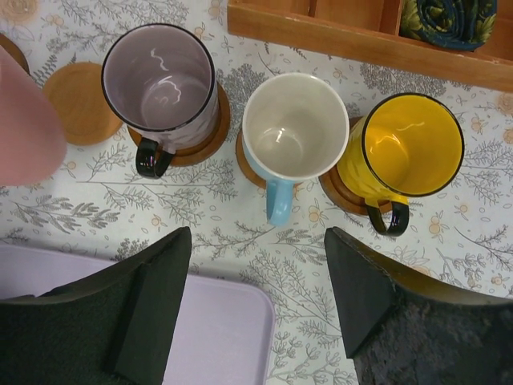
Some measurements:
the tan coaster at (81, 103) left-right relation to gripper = left
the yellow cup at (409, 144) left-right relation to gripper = right
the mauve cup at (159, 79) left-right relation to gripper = left
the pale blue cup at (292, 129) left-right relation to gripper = right
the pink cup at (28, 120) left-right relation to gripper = left
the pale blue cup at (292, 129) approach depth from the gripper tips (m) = 0.183
